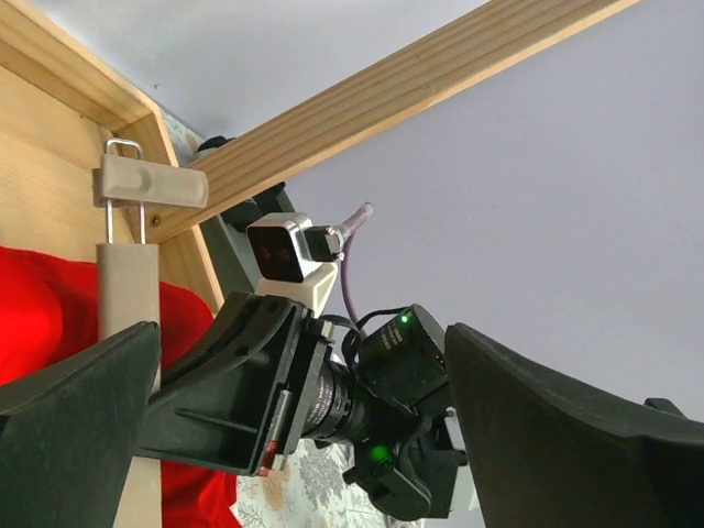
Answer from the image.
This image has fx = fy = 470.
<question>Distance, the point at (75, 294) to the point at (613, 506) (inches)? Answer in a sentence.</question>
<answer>Measured in 3D, the distance from the point at (75, 294) to the point at (613, 506) is 9.7 in.</answer>
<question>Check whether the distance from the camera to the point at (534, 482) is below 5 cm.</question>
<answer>No</answer>
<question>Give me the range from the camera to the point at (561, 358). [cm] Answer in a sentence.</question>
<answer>Seen from the camera, the point at (561, 358) lies at a depth of 84.6 cm.</answer>
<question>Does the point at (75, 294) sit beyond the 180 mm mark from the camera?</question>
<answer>Yes</answer>
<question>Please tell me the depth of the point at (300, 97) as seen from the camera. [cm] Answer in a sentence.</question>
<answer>The point at (300, 97) lies at roughly 78.3 cm from the camera.</answer>
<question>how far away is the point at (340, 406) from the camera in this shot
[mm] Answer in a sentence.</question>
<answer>Seen from the camera, the point at (340, 406) lies at a depth of 311 mm.</answer>
